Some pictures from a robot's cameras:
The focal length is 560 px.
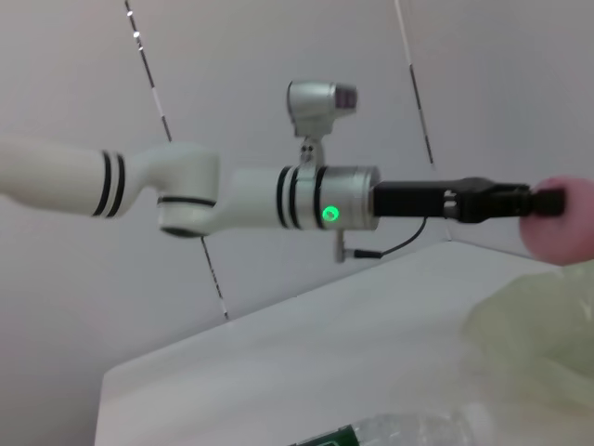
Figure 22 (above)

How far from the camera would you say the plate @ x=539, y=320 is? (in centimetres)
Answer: 54.8
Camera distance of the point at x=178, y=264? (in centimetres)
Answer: 85.2
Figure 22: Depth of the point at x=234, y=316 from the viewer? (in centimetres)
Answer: 89.0
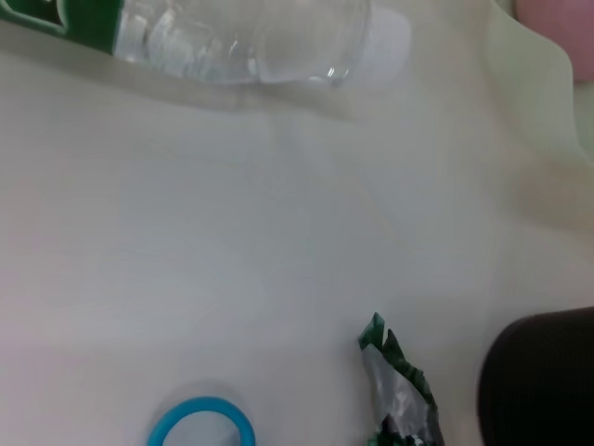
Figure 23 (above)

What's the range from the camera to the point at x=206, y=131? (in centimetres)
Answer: 20.6
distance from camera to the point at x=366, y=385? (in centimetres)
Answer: 20.2
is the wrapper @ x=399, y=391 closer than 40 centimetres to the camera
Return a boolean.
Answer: true
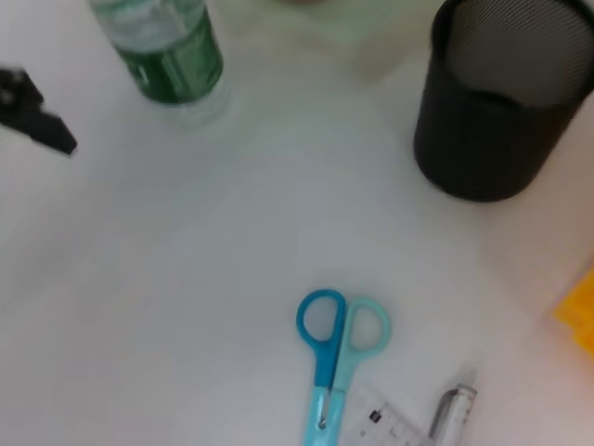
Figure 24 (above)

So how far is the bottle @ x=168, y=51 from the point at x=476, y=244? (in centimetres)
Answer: 20.6
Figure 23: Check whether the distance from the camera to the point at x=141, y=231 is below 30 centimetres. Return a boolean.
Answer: true
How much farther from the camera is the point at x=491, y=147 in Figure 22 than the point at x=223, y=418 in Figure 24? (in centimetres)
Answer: 46.6
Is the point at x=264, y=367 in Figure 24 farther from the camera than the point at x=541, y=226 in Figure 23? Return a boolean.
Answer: true
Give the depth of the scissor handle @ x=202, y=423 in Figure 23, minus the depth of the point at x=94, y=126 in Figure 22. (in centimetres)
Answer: -61.4
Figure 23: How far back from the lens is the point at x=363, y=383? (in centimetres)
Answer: 20.2
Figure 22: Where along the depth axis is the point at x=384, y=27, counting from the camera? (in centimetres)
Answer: 86.3
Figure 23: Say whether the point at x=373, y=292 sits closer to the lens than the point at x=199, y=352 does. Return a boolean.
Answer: false
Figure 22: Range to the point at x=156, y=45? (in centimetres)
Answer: 79.1
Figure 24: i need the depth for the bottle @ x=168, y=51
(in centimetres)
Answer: 31.1
